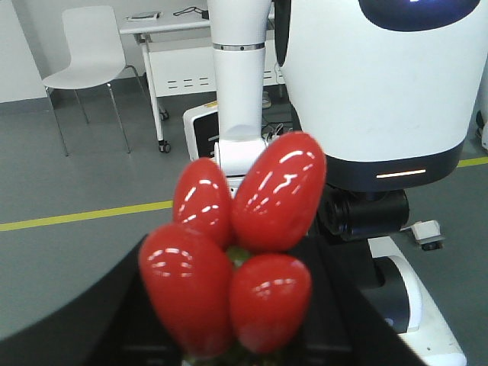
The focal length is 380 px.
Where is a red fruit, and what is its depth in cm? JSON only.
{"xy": [185, 268], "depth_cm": 7.8}
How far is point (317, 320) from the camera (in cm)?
8.0
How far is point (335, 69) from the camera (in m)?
0.522
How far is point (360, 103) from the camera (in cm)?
53.4
